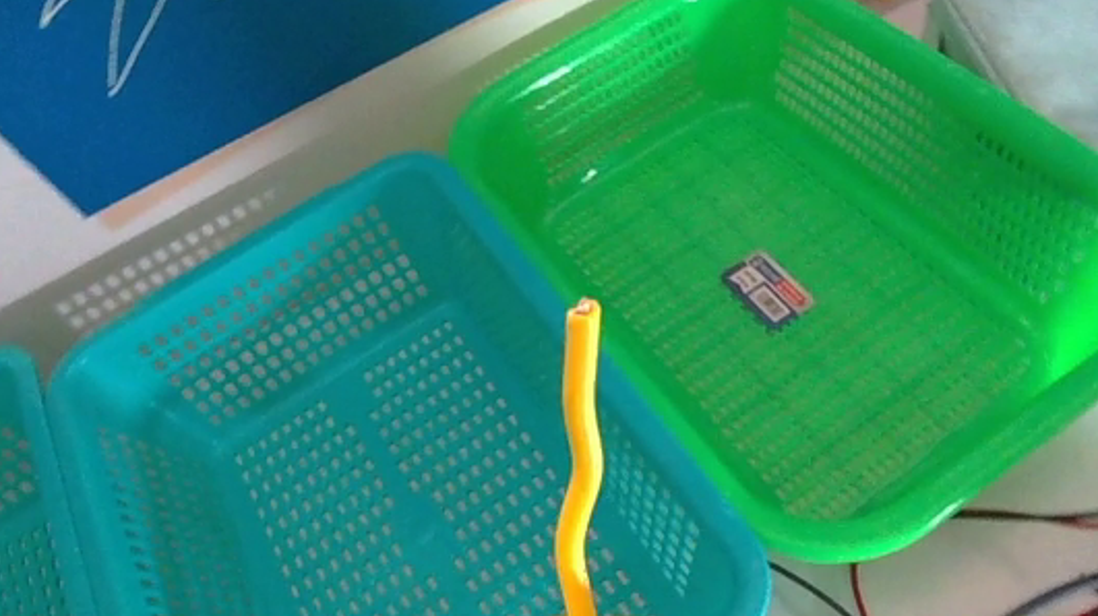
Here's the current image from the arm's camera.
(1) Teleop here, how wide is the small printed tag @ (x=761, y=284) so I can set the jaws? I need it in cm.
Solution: around 3.6 cm
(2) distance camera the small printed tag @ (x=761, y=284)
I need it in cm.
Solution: around 51.6 cm
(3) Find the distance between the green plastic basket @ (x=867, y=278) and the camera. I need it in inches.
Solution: around 19.9 in
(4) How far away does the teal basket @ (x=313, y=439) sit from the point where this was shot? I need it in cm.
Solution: around 52.3 cm
